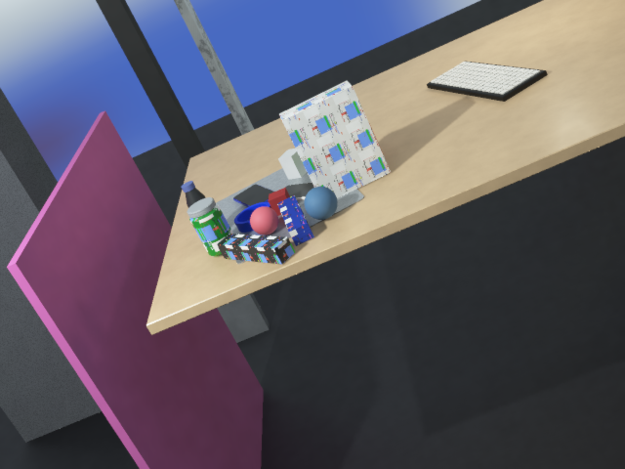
The distance from the camera to the keyboard at pixel (486,80) is 2.30 m.
The segment joining the surface at (290,179) and the keyboard at pixel (486,80) has a length of 0.54 m.
The z-distance from the camera to the surface at (560,418) is 2.49 m.
The jar at pixel (209,224) has a depth from the camera of 2.06 m.
